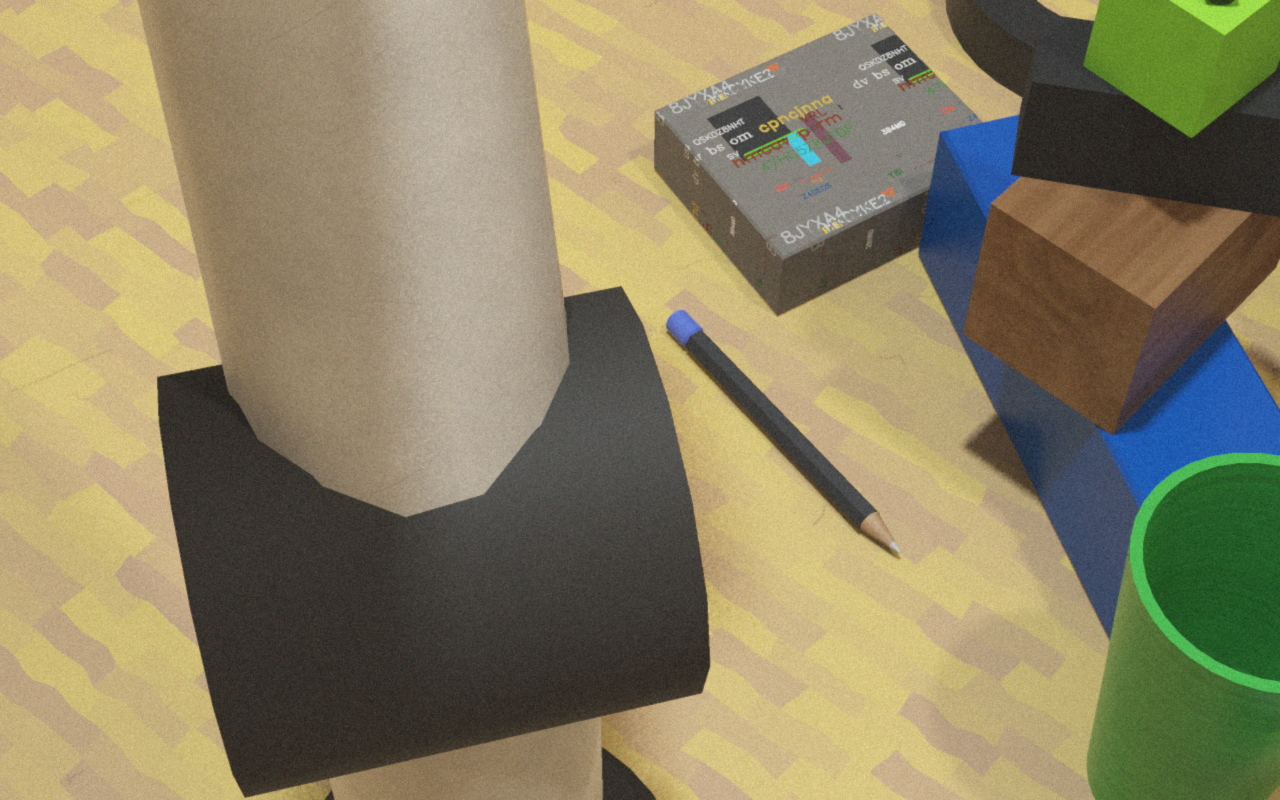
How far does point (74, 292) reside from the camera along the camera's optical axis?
0.650 metres

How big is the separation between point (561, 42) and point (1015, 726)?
30.2 cm

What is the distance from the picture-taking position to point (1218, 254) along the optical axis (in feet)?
1.698

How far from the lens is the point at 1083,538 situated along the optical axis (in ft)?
1.889

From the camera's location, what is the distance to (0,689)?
564 mm

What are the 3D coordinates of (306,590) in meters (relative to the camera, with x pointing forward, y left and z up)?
(0.320, 0.053, -0.030)

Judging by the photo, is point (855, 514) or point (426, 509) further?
point (855, 514)

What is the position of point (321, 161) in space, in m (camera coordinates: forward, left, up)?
(0.293, 0.046, 0.035)

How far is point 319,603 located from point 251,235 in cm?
6.1

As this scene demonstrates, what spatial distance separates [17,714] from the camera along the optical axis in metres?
0.560

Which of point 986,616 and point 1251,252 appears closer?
point 1251,252

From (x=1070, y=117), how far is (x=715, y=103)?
17.8cm

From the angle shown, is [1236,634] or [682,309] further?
[682,309]

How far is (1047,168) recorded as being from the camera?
0.522m

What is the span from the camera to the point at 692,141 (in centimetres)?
65.0

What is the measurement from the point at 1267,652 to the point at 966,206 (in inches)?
6.39

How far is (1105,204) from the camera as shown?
1.708 ft
